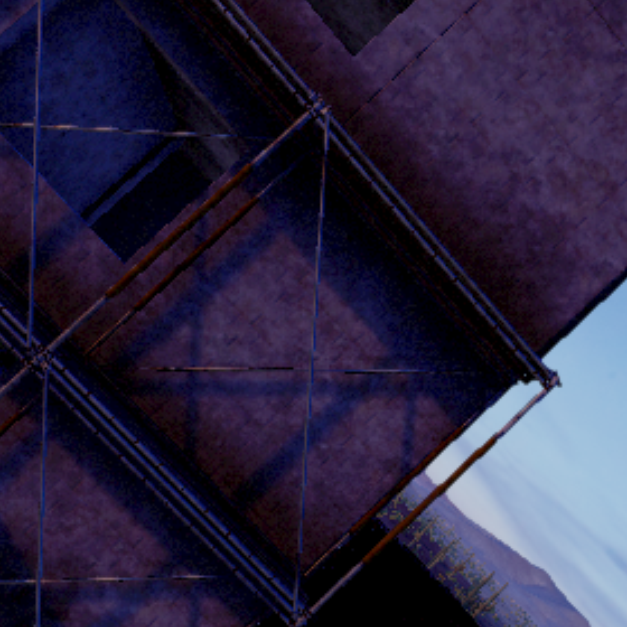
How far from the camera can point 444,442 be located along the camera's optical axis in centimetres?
940

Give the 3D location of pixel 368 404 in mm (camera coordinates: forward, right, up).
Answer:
(9653, 778, -1283)

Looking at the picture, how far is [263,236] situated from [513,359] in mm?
3635

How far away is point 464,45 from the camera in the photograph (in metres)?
10.1

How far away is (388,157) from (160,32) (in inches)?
127

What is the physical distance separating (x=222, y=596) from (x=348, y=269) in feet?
15.5

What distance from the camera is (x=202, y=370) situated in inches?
370

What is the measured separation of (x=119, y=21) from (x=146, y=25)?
9.41ft

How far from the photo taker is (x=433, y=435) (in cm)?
965

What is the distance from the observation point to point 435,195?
993cm

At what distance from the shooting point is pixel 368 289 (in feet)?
32.1

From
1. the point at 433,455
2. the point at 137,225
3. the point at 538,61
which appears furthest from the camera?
the point at 137,225

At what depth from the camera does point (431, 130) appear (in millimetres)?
9998

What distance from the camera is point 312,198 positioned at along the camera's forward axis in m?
9.85

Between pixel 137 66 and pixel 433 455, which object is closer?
pixel 433 455

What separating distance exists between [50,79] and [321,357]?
6.36 meters

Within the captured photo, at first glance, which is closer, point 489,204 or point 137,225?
point 489,204

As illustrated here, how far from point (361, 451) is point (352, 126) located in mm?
4288

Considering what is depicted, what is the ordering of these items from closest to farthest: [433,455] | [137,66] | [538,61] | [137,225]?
1. [433,455]
2. [538,61]
3. [137,66]
4. [137,225]

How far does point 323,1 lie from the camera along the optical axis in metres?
17.0

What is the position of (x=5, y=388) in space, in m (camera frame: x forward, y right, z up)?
(7.75, -3.16, -0.85)

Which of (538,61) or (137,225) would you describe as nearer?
(538,61)

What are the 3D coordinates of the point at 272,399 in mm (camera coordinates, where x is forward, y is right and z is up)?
(9598, -516, -1210)
